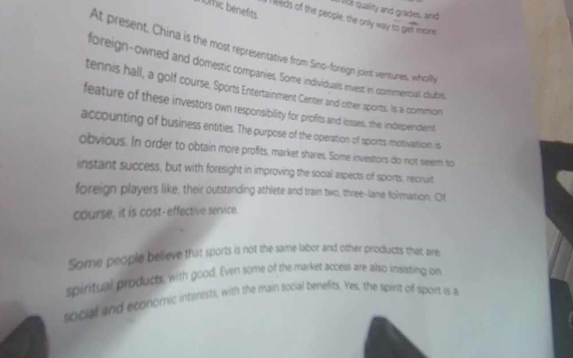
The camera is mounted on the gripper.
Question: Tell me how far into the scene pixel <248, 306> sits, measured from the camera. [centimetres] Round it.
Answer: 14 cm

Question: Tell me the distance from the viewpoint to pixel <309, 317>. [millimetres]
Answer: 160 mm

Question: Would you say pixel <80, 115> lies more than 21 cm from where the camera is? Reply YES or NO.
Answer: NO

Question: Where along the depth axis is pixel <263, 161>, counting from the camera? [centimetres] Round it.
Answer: 14 cm

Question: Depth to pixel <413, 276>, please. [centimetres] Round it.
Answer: 20 cm

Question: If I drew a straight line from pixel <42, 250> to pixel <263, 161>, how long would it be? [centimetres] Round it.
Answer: 8 cm

